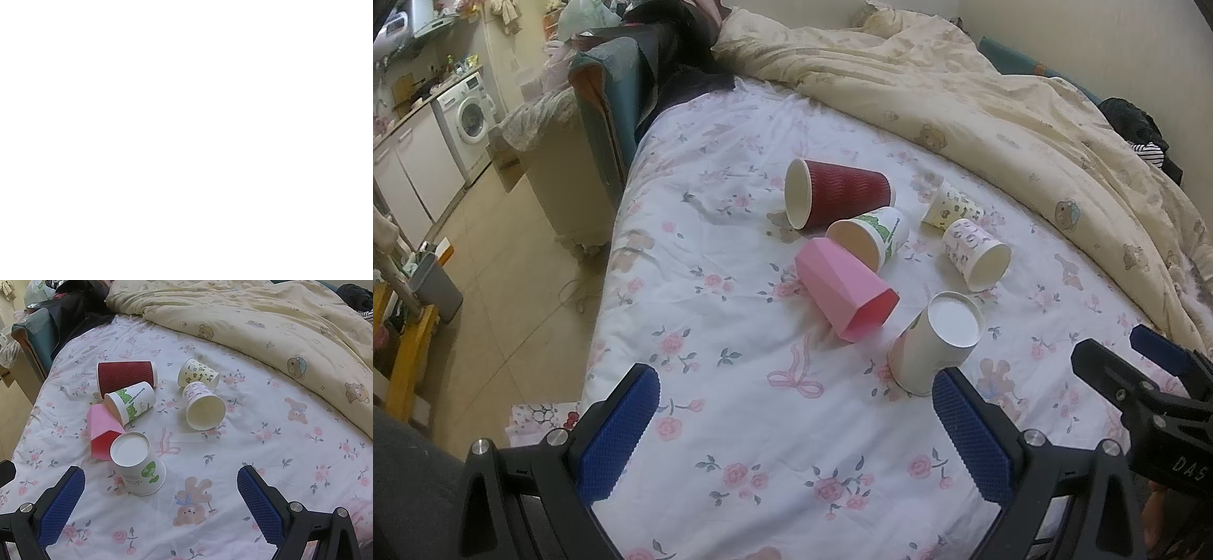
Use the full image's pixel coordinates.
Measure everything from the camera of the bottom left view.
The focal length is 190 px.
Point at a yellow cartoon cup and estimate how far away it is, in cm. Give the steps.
Pixel: (197, 372)
Edges: (180, 369), (215, 387)
Size in the image = √((215 - 180)² + (387 - 369)²) = 39 px
Physical size ≈ 8.1 cm
Depth = focal length · physical size / size in the image = 190 · 8.1 / 39 = 39.5 cm
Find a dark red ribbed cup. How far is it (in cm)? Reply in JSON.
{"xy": [125, 377], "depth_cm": 38.5}
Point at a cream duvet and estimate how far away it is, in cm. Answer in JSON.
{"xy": [275, 323], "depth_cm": 44.1}
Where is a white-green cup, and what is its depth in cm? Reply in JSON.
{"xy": [131, 401], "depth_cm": 33.1}
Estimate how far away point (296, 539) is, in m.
0.045
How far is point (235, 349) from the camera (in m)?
0.464
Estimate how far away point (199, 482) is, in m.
0.262
